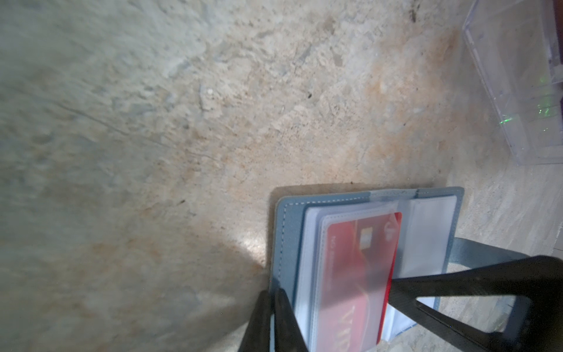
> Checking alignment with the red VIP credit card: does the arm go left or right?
right
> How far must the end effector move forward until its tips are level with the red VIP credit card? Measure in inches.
0.7 inches
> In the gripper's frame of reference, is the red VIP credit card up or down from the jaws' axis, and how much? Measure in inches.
up by 0.7 inches
